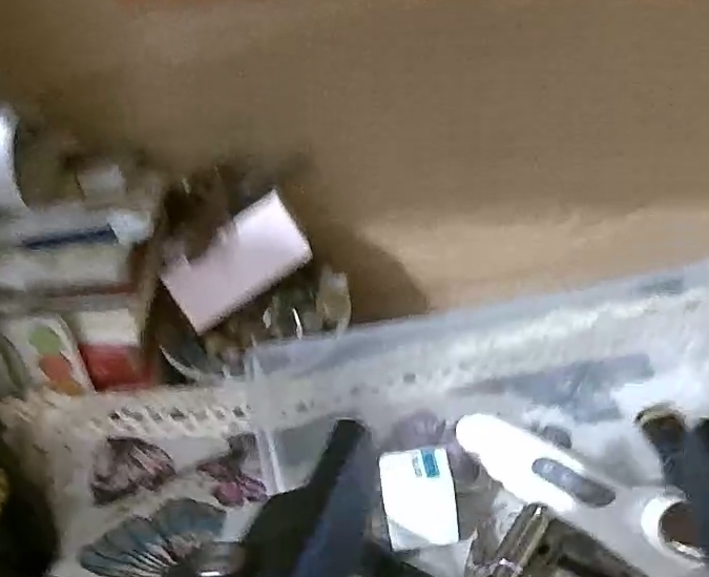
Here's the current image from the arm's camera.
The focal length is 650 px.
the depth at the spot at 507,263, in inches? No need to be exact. I'd estimate 17in.
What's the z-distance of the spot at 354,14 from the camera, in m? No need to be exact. Roughly 0.33m from the viewpoint.
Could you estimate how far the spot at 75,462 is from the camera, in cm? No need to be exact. 30cm, roughly.
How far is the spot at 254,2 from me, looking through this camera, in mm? I'd say 316mm.
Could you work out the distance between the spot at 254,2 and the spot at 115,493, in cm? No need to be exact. 25cm
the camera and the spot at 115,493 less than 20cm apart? no
